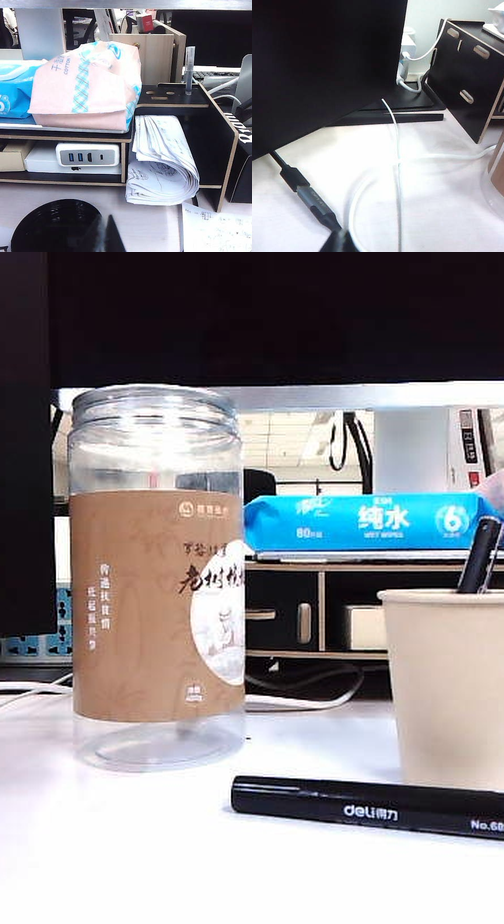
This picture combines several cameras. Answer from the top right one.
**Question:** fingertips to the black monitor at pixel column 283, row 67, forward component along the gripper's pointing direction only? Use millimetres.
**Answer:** around 149 millimetres

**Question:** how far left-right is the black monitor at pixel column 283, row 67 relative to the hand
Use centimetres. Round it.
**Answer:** left: 6 centimetres

